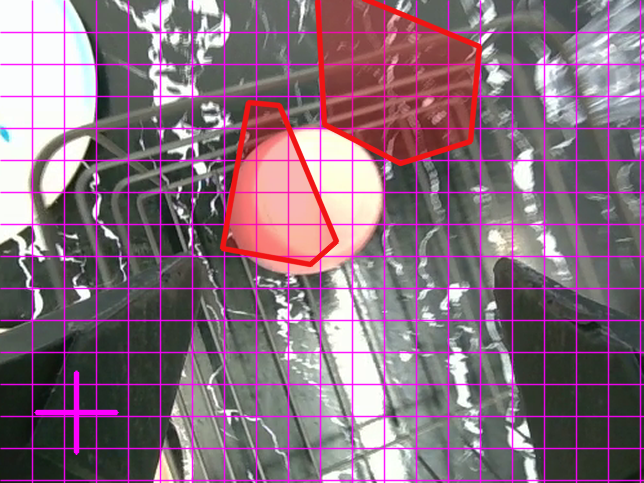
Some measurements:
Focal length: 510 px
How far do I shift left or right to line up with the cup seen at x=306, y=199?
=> Left: 1.8 centimetres.
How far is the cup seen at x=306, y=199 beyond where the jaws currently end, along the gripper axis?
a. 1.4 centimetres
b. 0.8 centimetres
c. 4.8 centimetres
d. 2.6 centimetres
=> c. 4.8 centimetres
